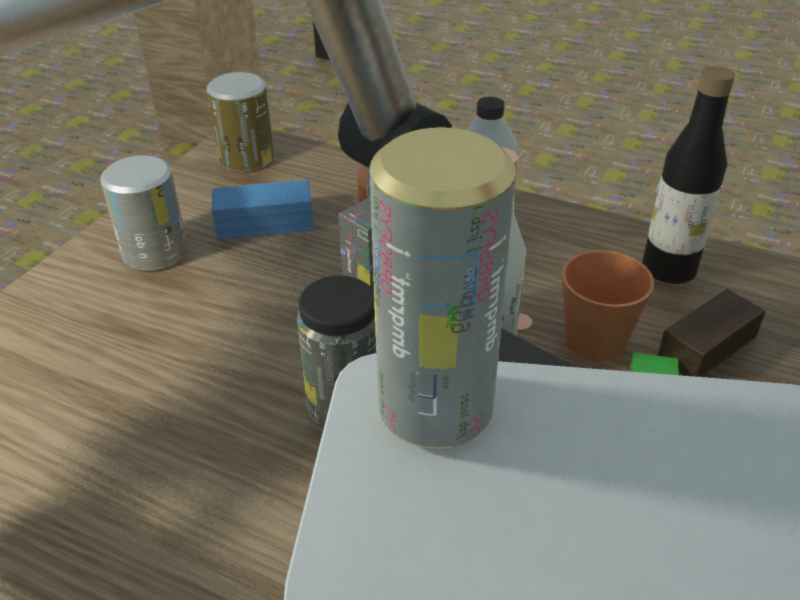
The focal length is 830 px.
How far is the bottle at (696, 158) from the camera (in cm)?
88.3
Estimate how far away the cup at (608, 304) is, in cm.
81.5
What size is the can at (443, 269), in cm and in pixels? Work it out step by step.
Physical size ~ 13.7 cm
Edges: (443, 128), (443, 447)
Size in pixels = 447 - 128 = 319 px
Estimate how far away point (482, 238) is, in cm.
29.4
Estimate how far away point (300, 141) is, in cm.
115.3
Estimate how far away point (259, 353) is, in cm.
82.7
